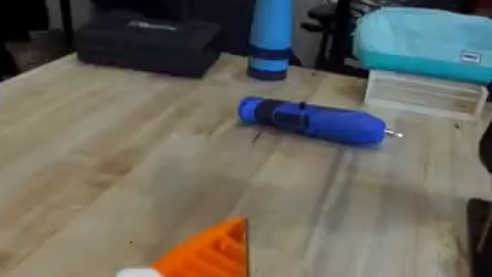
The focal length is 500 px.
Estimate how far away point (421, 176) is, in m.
0.64
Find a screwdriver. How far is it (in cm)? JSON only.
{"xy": [311, 119], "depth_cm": 68.2}
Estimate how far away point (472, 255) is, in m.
0.50
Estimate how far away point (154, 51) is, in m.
0.85
